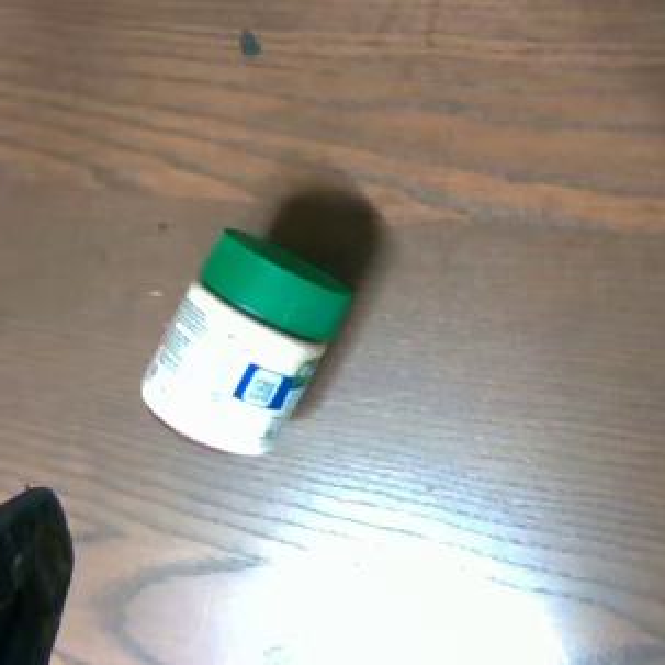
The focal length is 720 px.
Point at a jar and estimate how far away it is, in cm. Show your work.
Pixel: (262, 308)
Edge pixels: (178, 311), (309, 383)
Size in pixels = sqrt((309 - 178)**2 + (383 - 311)**2) = 149 px
Real size ~ 6.3 cm
Depth = focal length * real size / size in pixels = 720 * 6.3 / 149 = 30.4 cm
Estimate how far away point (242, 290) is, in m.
0.294
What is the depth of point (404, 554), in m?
0.338
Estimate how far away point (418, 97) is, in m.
0.347
